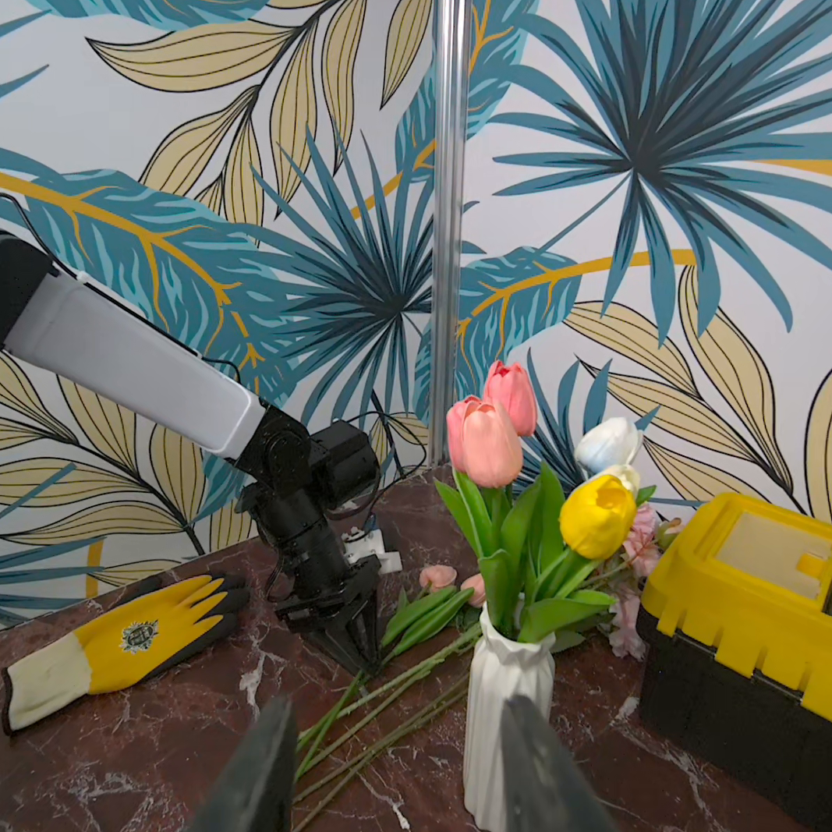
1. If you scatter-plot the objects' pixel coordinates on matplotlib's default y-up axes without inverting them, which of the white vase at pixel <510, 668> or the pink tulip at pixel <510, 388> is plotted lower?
the pink tulip
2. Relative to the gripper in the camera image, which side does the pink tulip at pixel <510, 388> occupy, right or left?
right
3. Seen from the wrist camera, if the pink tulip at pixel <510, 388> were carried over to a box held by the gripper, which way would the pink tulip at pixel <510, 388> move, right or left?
left
